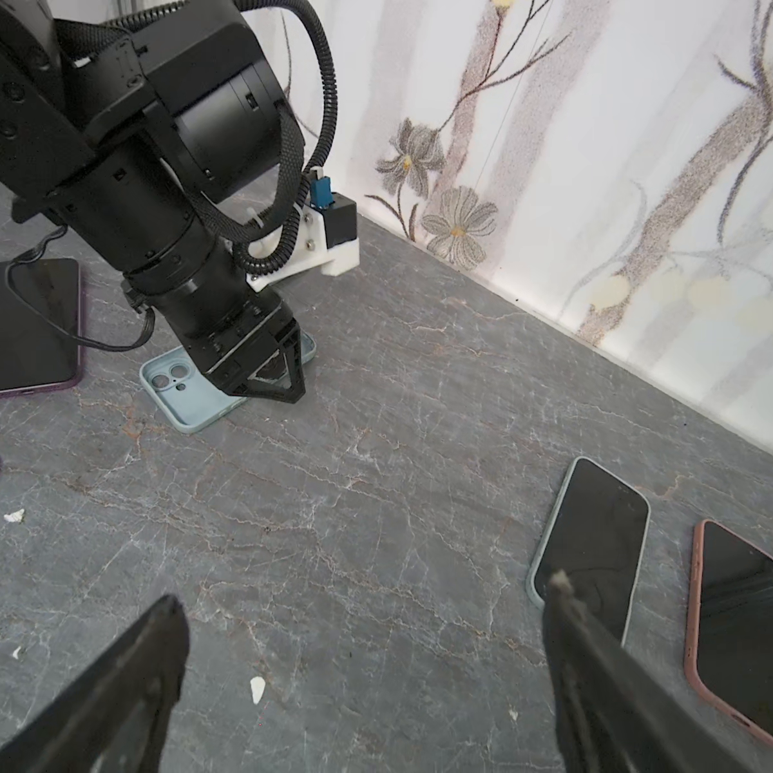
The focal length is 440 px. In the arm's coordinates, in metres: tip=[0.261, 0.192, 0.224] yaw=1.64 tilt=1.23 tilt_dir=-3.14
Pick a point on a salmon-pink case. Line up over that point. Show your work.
Salmon-pink case: pixel (716, 701)
Going straight down, the gripper lands at: (284, 740)
Gap right in the picture ≈ 0.299 m
Gap up in the picture ≈ 0.023 m
Picture right, in the arm's axes = (cos(yaw), sin(yaw)) = (cos(1.64), sin(1.64)) = (-0.069, 0.998)
Picture up, in the arm's axes = (-sin(yaw), cos(yaw)) = (-0.998, -0.069)
Move = gap right * picture right + gap up * picture up = 0.299 * (-0.069, 0.998) + 0.023 * (-0.998, -0.069) = (-0.044, 0.297) m
Target = tip + move = (0.261, 0.192) + (-0.044, 0.297) = (0.217, 0.489) m
Distance to move = sqrt((-0.044)^2 + 0.297^2) = 0.300 m
Lined up before the move (within 0.02 m)? 0.300 >= 0.02, so no
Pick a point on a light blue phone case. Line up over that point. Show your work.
Light blue phone case: pixel (192, 404)
Going straight down, the gripper lands at: (284, 740)
Gap right in the picture ≈ -0.101 m
Gap up in the picture ≈ 0.206 m
Picture right, in the arm's axes = (cos(yaw), sin(yaw)) = (cos(1.64), sin(1.64)) = (-0.069, 0.998)
Picture up, in the arm's axes = (-sin(yaw), cos(yaw)) = (-0.998, -0.069)
Move = gap right * picture right + gap up * picture up = -0.101 * (-0.069, 0.998) + 0.206 * (-0.998, -0.069) = (-0.199, -0.115) m
Target = tip + move = (0.261, 0.192) + (-0.199, -0.115) = (0.062, 0.077) m
Distance to move = sqrt((-0.199)^2 + (-0.115)^2) = 0.230 m
Lined up before the move (within 0.02 m)? 0.230 >= 0.02, so no
